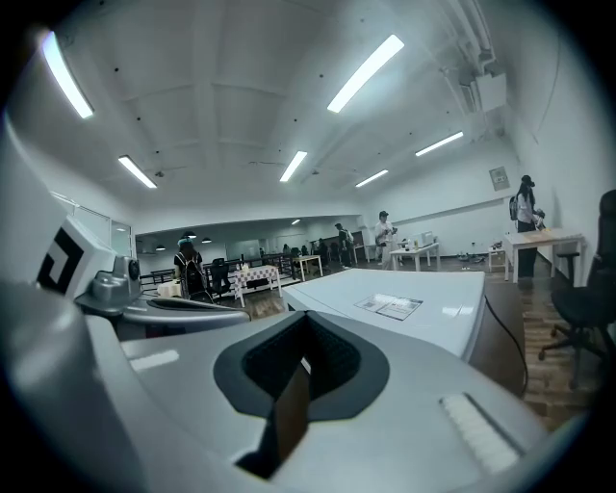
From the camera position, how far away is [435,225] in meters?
3.709

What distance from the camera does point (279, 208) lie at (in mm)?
4565

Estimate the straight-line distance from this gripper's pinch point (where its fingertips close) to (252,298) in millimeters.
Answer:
3893

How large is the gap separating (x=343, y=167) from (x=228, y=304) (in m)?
5.031

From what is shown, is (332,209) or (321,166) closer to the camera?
(321,166)

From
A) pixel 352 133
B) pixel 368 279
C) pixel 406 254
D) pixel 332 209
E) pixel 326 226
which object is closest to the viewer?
pixel 368 279

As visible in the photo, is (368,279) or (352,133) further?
(352,133)

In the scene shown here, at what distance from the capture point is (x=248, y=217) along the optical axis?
13.589ft

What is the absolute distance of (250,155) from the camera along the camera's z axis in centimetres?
333.3

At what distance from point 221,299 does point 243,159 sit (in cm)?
375.4

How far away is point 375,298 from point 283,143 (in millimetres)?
3862

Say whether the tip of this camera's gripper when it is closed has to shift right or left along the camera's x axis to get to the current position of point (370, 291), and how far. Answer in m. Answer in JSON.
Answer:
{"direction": "right", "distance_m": 0.136}

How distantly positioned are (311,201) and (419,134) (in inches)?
150.80

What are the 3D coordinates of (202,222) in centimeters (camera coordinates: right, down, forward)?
(-298.6, -50.3, 355.4)

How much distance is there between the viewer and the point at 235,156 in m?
3.237

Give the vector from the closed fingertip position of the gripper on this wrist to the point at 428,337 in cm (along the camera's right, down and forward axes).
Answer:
(12.9, 4.6, 0.0)

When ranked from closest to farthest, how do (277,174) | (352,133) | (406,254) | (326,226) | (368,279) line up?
1. (368,279)
2. (406,254)
3. (352,133)
4. (277,174)
5. (326,226)

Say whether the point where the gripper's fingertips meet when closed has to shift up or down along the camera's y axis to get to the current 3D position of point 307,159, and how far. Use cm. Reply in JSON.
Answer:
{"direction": "up", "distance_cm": 234.5}

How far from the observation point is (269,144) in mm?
3095

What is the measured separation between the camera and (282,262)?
5.440m

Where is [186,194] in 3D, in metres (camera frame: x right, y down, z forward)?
(-3.518, -1.343, 3.348)

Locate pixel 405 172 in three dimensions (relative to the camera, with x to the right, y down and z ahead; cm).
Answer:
(330.3, -231.7, 416.3)

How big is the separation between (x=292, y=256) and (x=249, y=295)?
177.7 cm

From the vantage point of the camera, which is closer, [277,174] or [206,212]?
[206,212]

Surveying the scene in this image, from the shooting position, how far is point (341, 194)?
561.7cm

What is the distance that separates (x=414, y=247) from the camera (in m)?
2.173

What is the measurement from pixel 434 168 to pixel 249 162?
17.768ft
